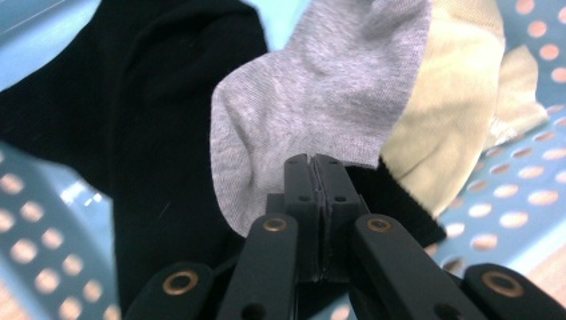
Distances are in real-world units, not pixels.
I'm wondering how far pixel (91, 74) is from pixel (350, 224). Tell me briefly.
Pixel (91, 74) lies at a distance from pixel (350, 224) of about 13.9cm.
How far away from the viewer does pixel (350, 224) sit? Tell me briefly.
The depth of pixel (350, 224) is 7.9cm.
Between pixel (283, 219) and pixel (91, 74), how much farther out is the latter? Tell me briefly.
In this image, pixel (91, 74) is behind pixel (283, 219) by roughly 6.5cm.
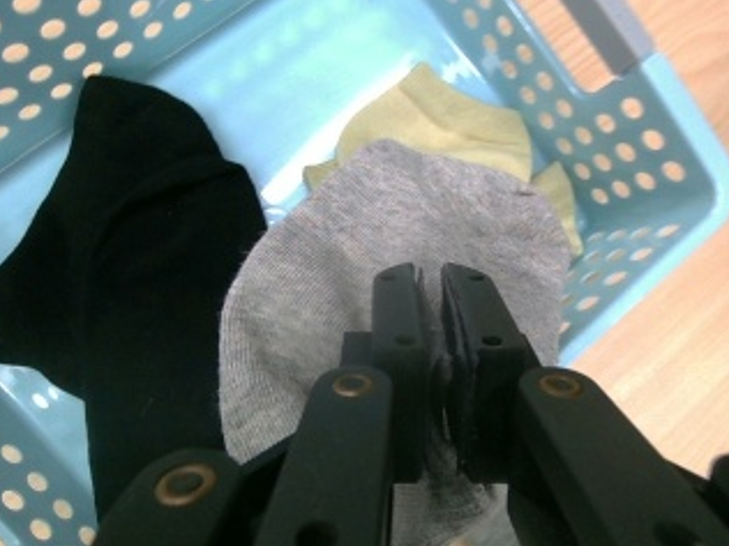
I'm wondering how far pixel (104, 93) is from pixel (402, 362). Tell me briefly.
Pixel (104, 93) lies at a distance from pixel (402, 362) of about 19.6cm.
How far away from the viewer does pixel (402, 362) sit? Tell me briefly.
The depth of pixel (402, 362) is 7.9cm.
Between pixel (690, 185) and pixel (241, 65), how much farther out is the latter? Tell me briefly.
In this image, pixel (241, 65) is behind pixel (690, 185) by roughly 4.6cm.
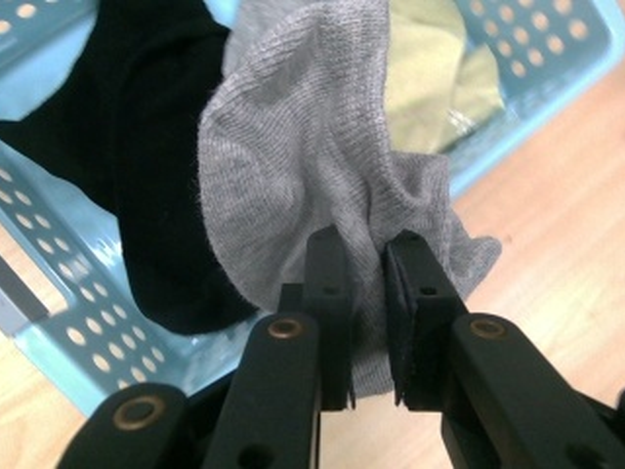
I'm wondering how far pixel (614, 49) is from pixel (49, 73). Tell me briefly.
Pixel (614, 49) lies at a distance from pixel (49, 73) of about 29.5cm.
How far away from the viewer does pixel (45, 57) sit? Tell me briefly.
The depth of pixel (45, 57) is 23.9cm.
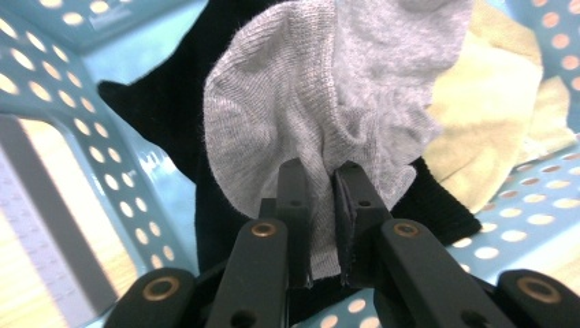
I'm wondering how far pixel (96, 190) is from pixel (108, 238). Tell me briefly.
Pixel (96, 190) lies at a distance from pixel (108, 238) of about 5.3cm.
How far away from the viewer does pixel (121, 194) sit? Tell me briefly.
The depth of pixel (121, 194) is 14.7cm.
